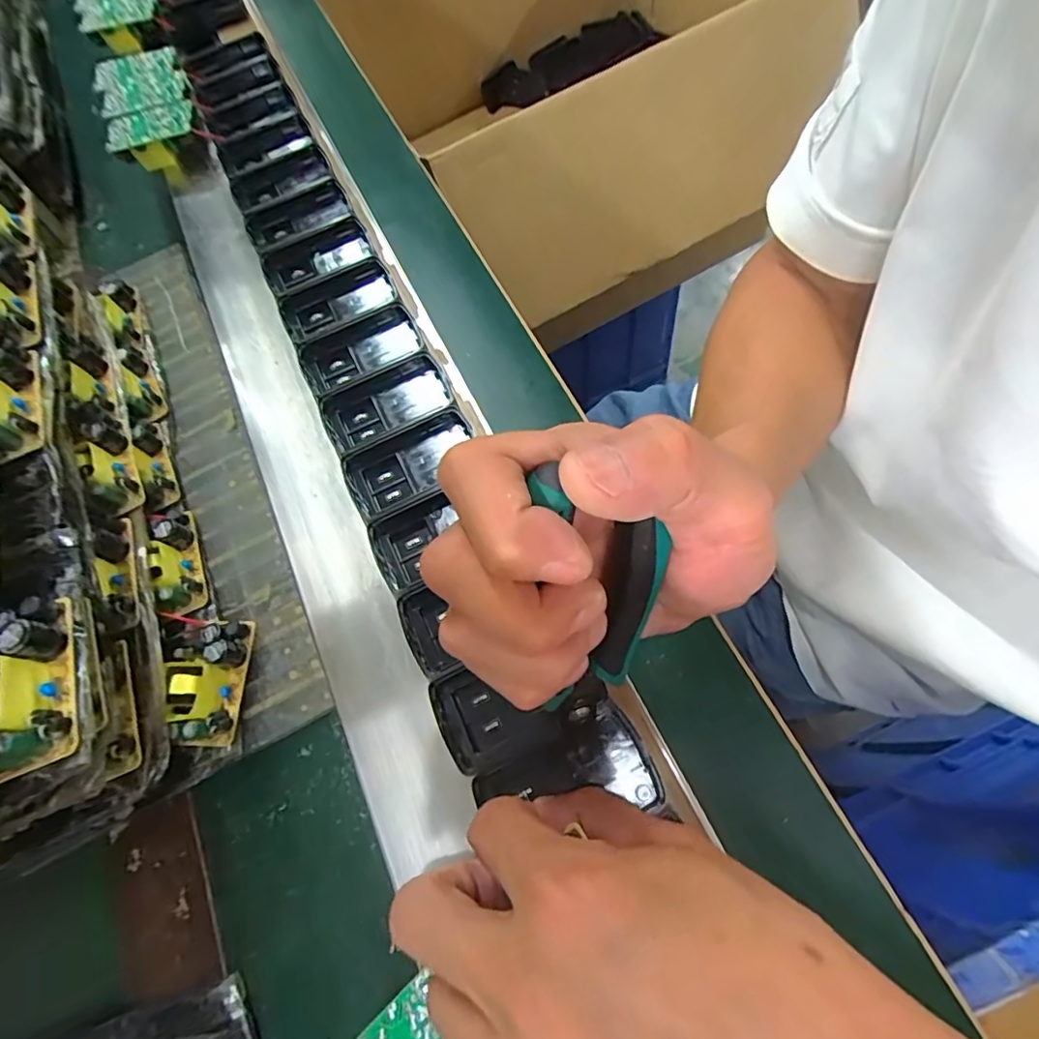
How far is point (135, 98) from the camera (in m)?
0.431
